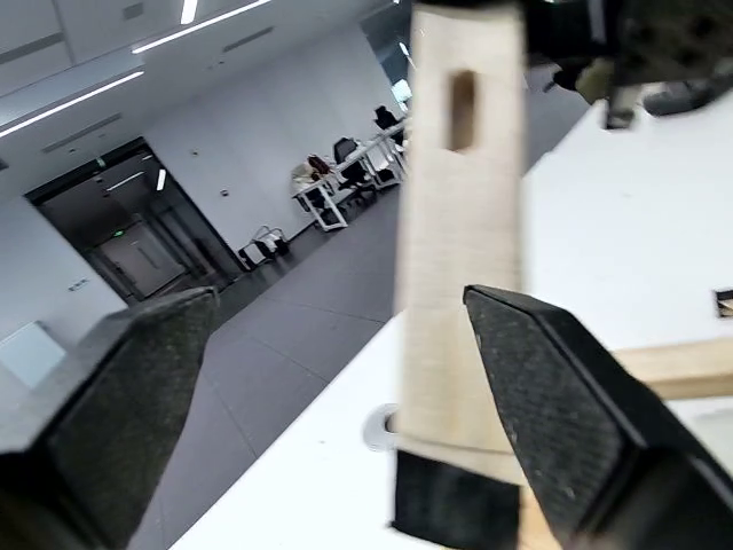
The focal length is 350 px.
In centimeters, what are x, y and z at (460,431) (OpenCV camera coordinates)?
(3.1, 4.6, 11.2)

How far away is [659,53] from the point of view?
0.432 ft

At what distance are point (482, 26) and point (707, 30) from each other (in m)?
0.08

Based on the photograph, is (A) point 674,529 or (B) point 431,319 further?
(B) point 431,319

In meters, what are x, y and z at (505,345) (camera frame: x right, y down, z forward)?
(0.030, 0.012, 0.073)

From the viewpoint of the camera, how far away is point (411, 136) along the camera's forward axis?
131 mm

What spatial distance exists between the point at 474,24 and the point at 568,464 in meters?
0.16

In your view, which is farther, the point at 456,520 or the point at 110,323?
the point at 456,520

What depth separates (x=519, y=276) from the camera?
4.62 inches

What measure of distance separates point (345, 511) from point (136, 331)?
0.864ft

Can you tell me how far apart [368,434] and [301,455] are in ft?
0.24

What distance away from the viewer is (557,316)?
0.07m

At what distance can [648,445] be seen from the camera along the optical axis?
4.6 centimetres

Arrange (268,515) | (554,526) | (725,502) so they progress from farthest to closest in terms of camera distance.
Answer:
(268,515) → (554,526) → (725,502)

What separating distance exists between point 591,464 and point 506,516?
7.0cm

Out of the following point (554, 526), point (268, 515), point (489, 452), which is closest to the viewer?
point (554, 526)

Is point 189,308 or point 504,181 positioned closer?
point 189,308

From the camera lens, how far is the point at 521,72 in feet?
0.44

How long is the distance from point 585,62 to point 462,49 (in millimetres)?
60

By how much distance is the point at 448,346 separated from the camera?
120 millimetres

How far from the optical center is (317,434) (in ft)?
1.18

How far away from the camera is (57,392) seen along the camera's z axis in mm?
53

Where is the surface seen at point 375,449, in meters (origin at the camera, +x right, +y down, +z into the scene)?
(0.010, 0.142, 0.308)
